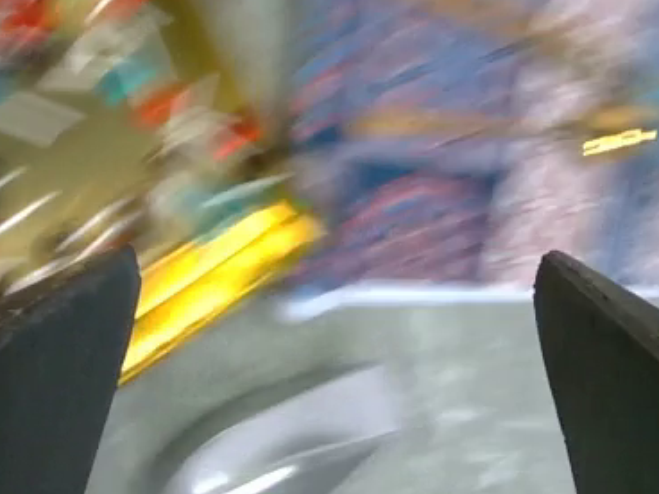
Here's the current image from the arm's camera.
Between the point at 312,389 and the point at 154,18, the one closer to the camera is the point at 154,18.
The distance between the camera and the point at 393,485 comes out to 46.3 cm.
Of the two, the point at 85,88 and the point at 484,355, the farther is the point at 484,355.
